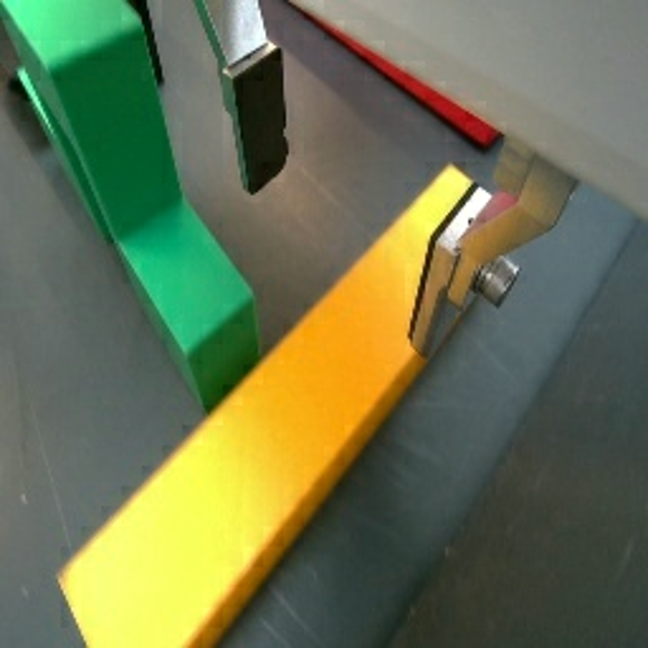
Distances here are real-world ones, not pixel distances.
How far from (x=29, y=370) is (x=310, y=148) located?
0.178 metres

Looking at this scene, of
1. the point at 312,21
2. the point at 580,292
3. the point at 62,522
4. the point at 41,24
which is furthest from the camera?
the point at 312,21

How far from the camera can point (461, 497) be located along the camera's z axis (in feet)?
0.541

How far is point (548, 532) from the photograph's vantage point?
130mm

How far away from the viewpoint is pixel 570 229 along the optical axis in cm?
23.2

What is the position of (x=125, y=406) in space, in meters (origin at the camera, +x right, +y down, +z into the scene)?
(-0.085, 0.028, 0.175)

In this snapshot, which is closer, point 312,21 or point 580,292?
point 580,292

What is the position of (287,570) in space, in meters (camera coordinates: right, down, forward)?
(-0.011, 0.071, 0.151)

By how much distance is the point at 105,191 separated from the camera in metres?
0.142

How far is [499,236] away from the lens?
0.296 ft

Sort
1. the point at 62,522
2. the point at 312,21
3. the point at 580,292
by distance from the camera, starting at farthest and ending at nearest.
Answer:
the point at 312,21 → the point at 580,292 → the point at 62,522

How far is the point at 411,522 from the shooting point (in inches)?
6.29

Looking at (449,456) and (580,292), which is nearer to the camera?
(449,456)

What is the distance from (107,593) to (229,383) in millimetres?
71

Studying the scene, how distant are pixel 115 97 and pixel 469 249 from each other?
11.5 cm

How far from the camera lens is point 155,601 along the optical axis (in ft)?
0.371

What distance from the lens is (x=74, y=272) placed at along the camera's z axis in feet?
0.670

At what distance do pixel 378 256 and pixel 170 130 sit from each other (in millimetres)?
164

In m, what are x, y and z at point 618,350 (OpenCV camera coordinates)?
(0.130, 0.009, 0.168)

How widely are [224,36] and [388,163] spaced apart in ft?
0.460

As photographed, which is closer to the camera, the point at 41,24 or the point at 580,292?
the point at 41,24

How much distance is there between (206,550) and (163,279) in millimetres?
75

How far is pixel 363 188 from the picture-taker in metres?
0.238
